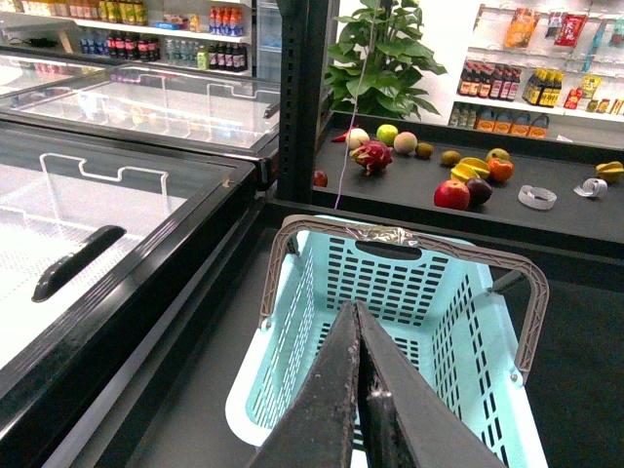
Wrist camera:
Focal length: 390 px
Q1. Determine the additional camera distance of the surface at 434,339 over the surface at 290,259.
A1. How much farther the surface at 434,339 is than the surface at 290,259 from the camera: 14.1 centimeters.

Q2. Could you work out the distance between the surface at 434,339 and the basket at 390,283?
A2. The basket at 390,283 lies at a distance from the surface at 434,339 of about 12.4 centimeters.

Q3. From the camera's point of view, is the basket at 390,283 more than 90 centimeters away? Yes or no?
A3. No

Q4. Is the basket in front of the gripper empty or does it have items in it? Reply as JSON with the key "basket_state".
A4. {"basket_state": "empty"}

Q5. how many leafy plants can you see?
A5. There is one leafy plant, behind the fruit counter.

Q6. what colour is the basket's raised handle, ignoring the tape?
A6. The raised handle is greyish brown.

